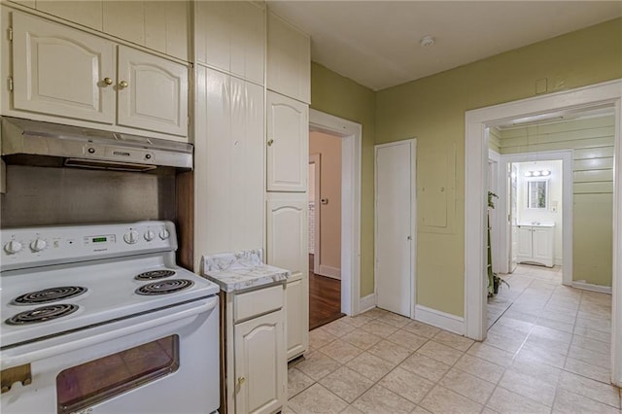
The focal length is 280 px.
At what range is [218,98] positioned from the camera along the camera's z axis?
5.91 feet

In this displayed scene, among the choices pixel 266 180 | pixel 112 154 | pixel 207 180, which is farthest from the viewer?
pixel 266 180

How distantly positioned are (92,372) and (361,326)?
248cm

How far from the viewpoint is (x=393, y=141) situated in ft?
11.3

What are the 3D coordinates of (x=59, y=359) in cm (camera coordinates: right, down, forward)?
(-90, 54, 100)

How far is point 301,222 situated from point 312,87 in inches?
56.9

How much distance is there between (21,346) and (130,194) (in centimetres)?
102

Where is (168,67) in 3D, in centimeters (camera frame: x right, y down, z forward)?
(-83, -81, 163)

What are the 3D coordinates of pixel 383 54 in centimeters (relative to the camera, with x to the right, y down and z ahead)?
(70, -147, 273)

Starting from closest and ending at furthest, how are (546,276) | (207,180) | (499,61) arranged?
(207,180) → (499,61) → (546,276)

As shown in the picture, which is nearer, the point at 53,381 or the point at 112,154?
the point at 53,381

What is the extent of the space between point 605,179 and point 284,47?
517cm

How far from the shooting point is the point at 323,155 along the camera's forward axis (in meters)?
5.08

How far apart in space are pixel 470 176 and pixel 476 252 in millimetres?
756

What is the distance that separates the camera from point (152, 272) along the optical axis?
5.33ft

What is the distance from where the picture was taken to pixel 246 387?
1580 millimetres

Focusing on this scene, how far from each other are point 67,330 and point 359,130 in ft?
10.2

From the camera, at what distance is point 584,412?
181cm

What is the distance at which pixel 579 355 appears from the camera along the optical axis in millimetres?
2473

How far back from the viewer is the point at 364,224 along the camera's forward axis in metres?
3.47

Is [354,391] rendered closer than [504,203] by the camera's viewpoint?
Yes

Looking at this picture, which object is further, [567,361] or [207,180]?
[567,361]

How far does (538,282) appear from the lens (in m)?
4.76
